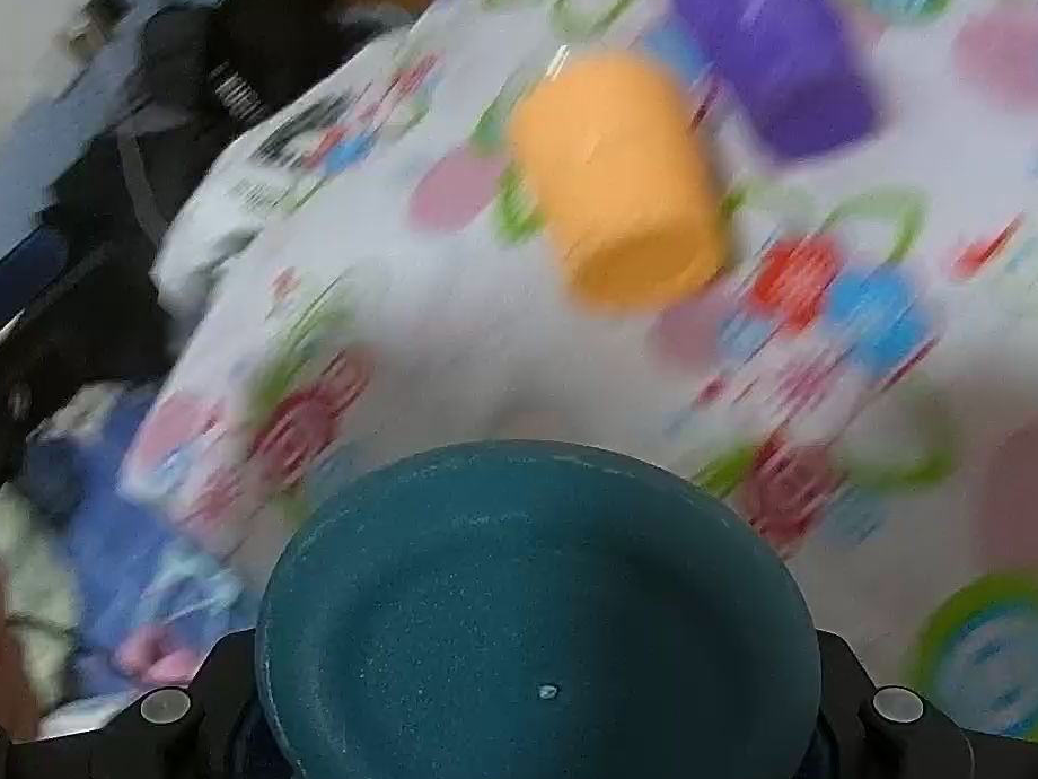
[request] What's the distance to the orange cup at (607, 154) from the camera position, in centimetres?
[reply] Maybe 20.9 cm.
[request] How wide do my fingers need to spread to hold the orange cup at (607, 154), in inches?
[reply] My estimate is 2.3 in.
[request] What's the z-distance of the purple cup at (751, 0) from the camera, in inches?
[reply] Roughly 8.2 in.
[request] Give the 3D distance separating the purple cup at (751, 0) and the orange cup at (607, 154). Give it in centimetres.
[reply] Somewhere around 8.2 cm.
